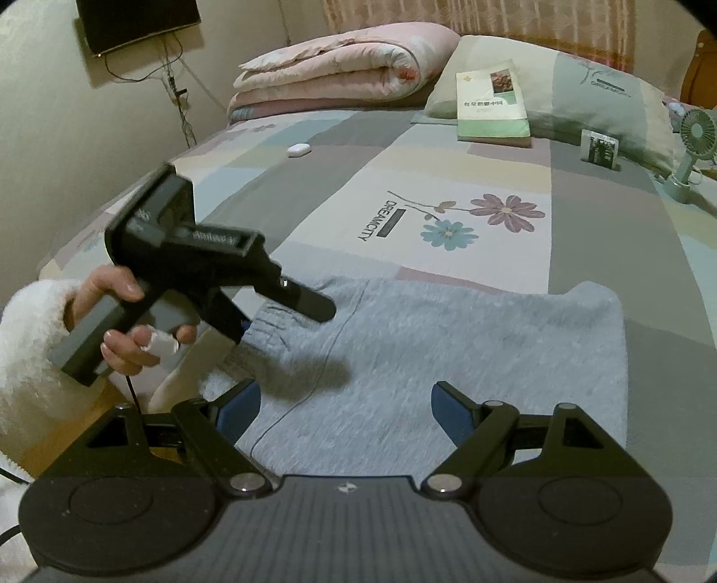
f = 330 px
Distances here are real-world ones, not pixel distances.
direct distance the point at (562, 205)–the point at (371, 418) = 17.2 inches
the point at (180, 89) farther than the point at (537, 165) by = 35.1 inches
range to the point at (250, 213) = 21.6 inches
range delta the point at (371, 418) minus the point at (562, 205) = -7.5 inches
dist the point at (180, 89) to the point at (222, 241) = 76.1 inches
